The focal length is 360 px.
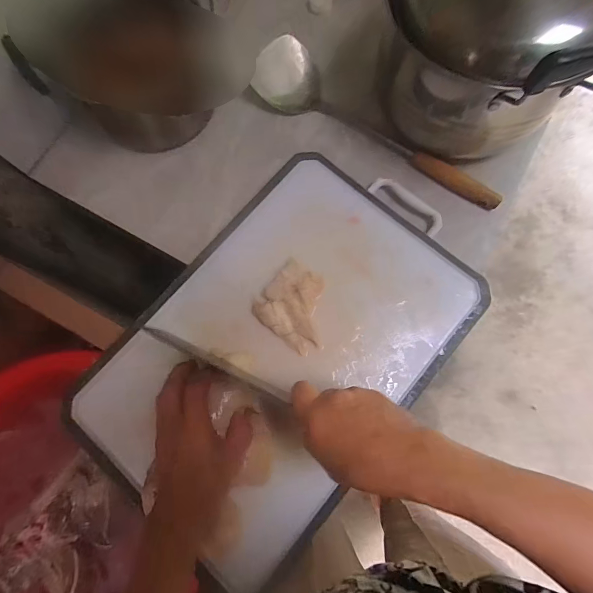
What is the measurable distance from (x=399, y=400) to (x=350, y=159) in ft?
1.029

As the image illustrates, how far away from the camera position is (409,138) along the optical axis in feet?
1.513

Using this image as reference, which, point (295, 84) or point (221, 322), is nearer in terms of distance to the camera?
point (221, 322)

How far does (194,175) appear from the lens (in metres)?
0.484

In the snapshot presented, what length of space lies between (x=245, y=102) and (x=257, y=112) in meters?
0.023

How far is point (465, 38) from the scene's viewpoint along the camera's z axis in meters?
0.370

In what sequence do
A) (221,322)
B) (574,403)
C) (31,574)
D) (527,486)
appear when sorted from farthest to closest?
1. (574,403)
2. (31,574)
3. (221,322)
4. (527,486)

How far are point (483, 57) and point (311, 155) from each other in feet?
0.682

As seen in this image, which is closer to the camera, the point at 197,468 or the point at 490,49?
the point at 197,468

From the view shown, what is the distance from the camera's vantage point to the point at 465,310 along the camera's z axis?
41.1cm

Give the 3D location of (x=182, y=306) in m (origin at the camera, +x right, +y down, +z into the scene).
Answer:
(-0.132, 0.011, 0.413)

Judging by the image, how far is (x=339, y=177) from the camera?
447 mm

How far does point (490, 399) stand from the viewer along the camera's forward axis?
1105 mm

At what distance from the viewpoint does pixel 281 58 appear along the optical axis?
482 millimetres

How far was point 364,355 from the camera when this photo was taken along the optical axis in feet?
1.346

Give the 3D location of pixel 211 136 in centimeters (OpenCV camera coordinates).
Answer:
(-11.8, -22.3, 49.5)

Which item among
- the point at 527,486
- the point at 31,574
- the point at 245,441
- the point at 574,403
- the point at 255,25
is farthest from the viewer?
the point at 574,403

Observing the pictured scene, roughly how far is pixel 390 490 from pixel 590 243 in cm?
138.3

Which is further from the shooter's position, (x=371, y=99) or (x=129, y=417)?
(x=371, y=99)

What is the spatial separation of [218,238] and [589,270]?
1338 mm

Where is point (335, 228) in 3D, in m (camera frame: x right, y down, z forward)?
(0.048, -0.083, 0.433)

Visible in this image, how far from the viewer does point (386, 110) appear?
1.513 feet

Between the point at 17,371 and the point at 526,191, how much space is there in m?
1.496
